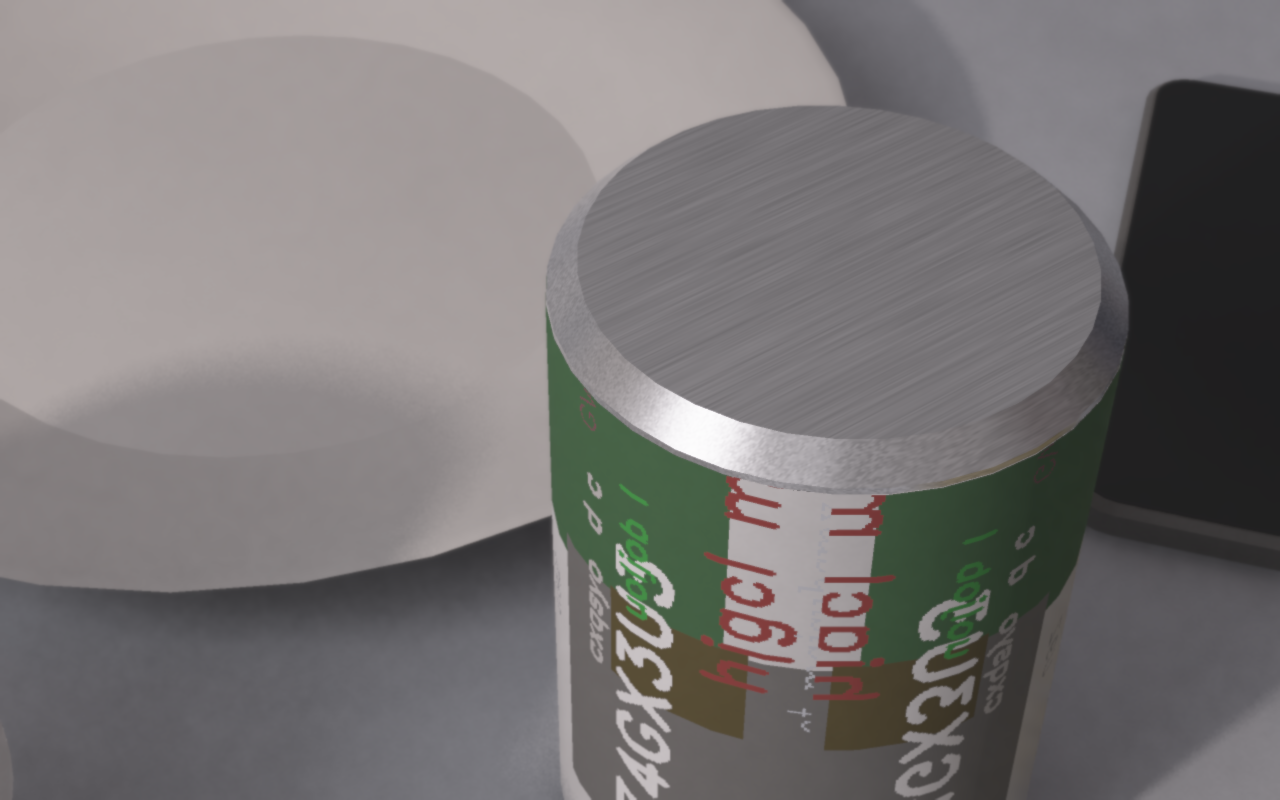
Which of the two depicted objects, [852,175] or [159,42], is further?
[159,42]

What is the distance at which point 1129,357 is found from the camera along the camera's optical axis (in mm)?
405

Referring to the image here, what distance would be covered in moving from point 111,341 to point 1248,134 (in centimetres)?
24.5

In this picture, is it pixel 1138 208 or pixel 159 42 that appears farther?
pixel 159 42

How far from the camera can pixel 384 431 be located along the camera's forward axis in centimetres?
39.5

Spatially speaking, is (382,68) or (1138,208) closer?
(1138,208)

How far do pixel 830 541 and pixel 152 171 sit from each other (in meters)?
0.250

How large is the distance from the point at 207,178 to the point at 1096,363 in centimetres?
24.9

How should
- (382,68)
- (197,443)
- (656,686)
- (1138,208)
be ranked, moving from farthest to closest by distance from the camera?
(382,68) > (1138,208) > (197,443) > (656,686)

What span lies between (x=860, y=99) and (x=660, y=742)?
23.2cm

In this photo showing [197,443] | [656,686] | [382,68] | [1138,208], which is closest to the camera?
[656,686]

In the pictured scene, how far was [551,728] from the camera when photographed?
13.75 inches

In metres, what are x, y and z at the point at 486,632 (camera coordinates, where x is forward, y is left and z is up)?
(0.364, 0.027, -0.040)

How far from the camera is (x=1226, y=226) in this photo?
1.426 ft

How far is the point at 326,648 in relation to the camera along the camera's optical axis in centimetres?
36.1

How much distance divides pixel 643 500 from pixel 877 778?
0.180 ft

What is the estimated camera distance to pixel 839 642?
260mm

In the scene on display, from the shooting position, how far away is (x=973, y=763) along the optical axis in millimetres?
288

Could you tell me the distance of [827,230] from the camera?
0.886 feet

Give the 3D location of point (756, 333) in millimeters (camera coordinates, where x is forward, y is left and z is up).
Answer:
(255, -14, 8)

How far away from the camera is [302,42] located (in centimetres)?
48.9

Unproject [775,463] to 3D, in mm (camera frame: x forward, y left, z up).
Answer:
(243, -16, -7)

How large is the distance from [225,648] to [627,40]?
18.2 centimetres
